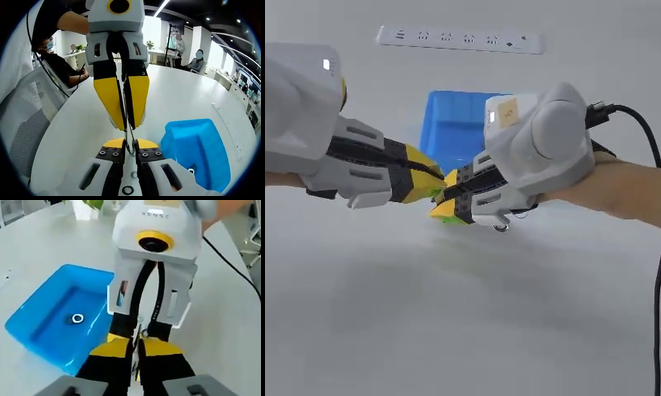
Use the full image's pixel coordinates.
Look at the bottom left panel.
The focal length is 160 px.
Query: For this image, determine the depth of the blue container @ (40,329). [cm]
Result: 23.2 cm
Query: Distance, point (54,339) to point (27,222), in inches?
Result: 31.7 in
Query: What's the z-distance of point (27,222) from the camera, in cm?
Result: 69.3 cm
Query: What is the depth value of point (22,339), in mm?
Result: 167 mm
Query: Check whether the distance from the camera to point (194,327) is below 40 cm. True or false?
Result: true
